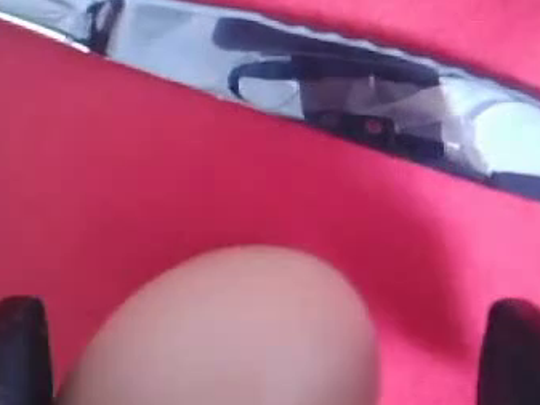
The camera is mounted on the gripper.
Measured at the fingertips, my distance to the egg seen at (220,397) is 2 centimeters.
